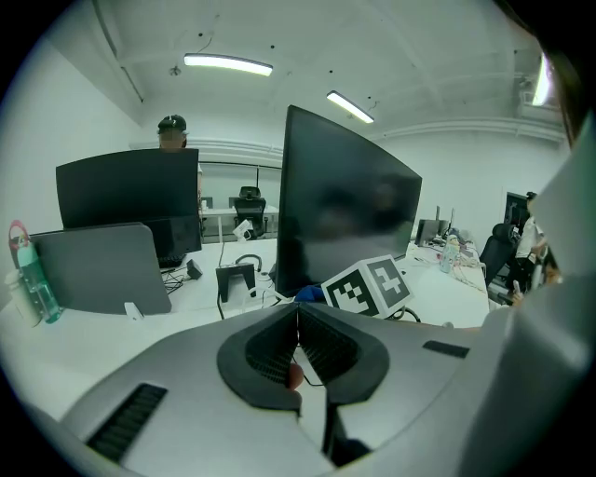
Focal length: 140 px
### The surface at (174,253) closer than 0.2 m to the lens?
no

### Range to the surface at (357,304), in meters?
approximately 0.134 m

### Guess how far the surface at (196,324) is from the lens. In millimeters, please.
approximately 277 mm

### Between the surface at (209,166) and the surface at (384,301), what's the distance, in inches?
approximately 141.0 in

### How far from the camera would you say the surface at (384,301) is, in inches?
approximately 4.6 in

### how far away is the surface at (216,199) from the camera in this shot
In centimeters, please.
approximately 287.7 cm

